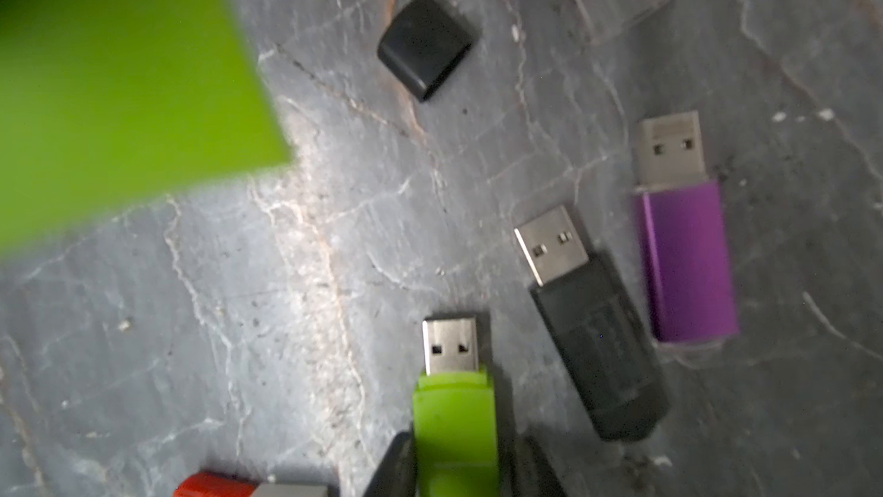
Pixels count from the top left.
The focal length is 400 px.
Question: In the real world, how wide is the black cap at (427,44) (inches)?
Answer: approximately 0.6 inches

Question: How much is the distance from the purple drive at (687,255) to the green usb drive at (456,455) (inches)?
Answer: approximately 2.5 inches

